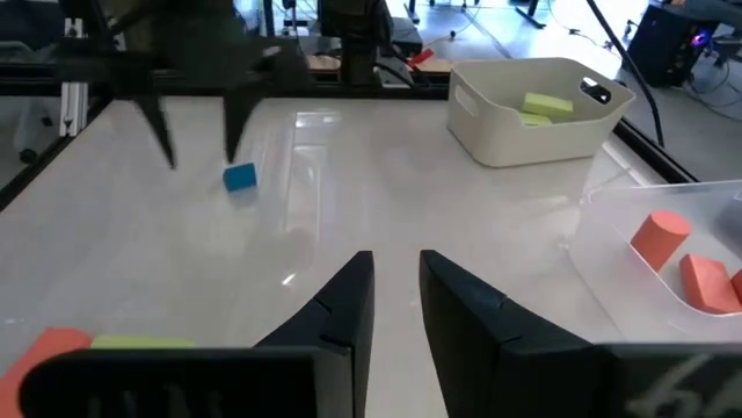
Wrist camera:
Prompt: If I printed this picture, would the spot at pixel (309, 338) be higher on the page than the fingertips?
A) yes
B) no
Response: B

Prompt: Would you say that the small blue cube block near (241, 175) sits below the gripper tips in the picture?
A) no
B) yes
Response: A

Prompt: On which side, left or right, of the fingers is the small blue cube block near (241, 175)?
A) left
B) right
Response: A

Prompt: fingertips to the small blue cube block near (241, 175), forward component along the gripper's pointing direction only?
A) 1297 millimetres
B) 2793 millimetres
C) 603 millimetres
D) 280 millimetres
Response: D

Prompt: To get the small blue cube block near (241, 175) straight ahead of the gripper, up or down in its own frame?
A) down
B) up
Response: A

